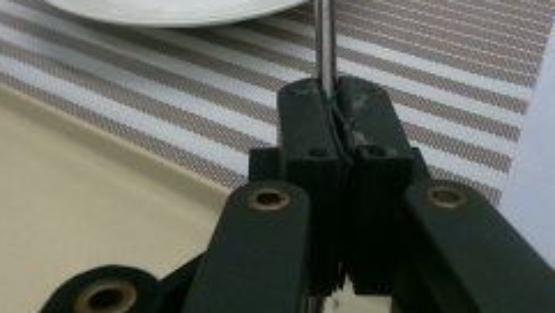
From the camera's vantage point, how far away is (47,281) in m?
0.178

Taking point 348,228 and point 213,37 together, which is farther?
point 213,37

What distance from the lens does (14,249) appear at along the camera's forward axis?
0.187m

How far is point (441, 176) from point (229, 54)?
0.445 ft

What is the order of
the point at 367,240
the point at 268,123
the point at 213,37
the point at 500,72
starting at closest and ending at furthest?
the point at 367,240
the point at 268,123
the point at 500,72
the point at 213,37

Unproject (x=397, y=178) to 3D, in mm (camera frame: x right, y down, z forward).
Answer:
(20, 4, 82)

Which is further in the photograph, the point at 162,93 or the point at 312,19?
the point at 312,19

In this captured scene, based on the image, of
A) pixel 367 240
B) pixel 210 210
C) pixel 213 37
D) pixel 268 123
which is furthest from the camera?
pixel 213 37

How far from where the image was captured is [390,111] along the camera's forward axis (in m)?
0.097

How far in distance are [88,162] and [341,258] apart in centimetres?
15.9

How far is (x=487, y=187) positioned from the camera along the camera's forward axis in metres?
0.210

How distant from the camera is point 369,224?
84 millimetres

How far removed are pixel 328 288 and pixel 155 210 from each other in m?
0.127

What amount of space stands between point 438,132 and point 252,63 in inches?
4.21

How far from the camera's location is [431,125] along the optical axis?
239 millimetres

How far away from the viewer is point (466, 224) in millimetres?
70

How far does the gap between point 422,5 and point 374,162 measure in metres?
0.274

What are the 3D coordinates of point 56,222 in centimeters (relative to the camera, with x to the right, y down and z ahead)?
(-8.5, 2.5, 19.6)

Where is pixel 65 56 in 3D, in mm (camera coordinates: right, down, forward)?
(-119, -56, 281)

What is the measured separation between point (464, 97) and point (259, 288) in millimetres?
224

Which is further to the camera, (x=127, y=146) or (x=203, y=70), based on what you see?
(x=203, y=70)

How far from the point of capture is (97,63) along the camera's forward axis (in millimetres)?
276

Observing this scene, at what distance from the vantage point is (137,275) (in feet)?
0.208
